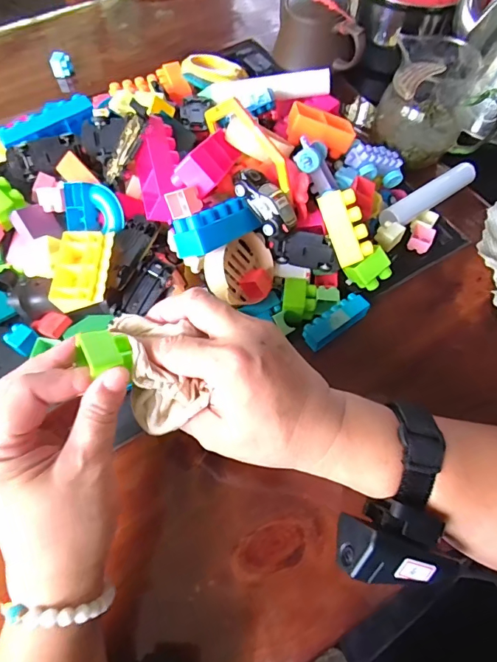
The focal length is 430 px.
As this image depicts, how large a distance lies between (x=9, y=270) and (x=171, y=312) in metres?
0.189

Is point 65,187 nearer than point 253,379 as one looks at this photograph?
No

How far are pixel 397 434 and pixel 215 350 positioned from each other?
0.392 feet

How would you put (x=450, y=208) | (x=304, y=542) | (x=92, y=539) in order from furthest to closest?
1. (x=450, y=208)
2. (x=304, y=542)
3. (x=92, y=539)

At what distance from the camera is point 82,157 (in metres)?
0.383

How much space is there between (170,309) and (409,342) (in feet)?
0.704

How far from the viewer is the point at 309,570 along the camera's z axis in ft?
0.952

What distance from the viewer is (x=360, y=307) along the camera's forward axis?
0.361m

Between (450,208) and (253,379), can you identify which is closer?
(253,379)

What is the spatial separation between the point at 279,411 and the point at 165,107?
0.313 m

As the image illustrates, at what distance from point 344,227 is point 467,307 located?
0.459 feet

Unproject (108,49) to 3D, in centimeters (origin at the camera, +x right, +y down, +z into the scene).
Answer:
(-17.9, -36.1, 54.6)

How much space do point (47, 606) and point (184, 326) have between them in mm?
161

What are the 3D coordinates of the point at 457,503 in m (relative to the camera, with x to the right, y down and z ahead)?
(0.121, 0.100, 0.247)

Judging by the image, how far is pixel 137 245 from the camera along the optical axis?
0.345 m

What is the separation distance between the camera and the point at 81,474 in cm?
21.7

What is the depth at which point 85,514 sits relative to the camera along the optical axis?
21.3 cm

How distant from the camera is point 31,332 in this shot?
0.365 m

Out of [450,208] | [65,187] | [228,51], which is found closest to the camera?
[65,187]

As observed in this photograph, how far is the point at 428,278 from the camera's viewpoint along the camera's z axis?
1.282 feet

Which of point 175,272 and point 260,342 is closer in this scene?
point 260,342

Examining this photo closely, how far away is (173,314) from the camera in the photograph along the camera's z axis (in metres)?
0.278

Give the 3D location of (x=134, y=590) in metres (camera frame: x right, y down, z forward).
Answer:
(-0.082, 0.188, 0.308)
